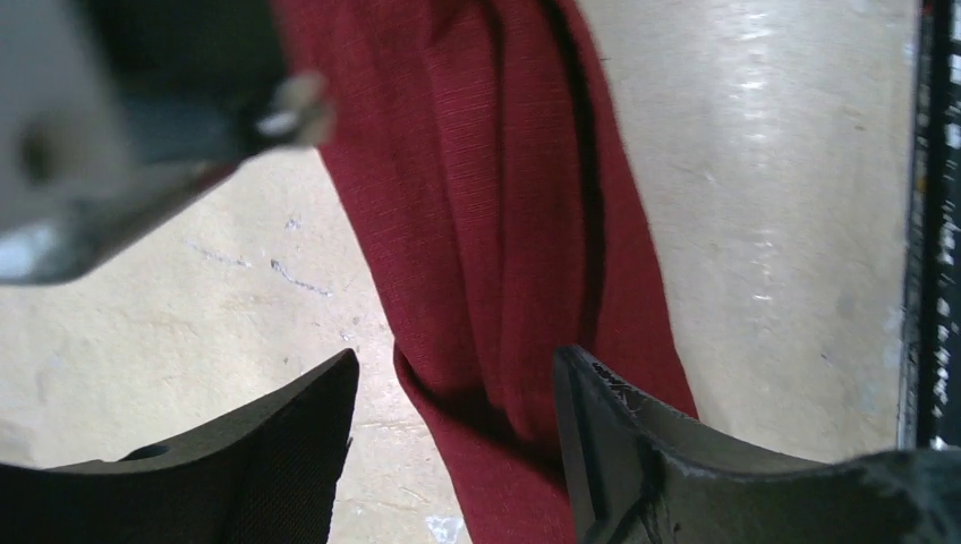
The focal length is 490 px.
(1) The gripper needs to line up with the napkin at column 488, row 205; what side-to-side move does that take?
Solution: Right 0.008 m
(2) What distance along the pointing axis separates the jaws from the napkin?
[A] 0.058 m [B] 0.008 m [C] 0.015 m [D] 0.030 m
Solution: [A]
